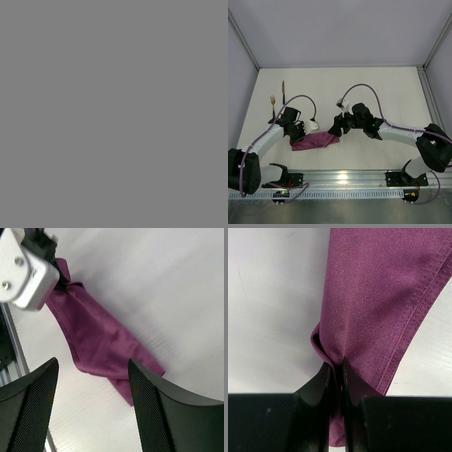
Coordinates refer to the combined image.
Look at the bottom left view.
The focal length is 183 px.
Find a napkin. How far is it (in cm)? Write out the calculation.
Position in the image: (99, 340)
Edges: (71, 353), (112, 315)
Size in pixels = √((112 - 71)² + (353 - 315)²) = 56 px
True size ≈ 8.8 cm
Depth = focal length · true size / size in pixels = 183 · 8.8 / 56 = 28.8 cm
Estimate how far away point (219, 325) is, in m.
0.21
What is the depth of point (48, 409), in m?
0.12
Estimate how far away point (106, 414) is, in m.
0.26
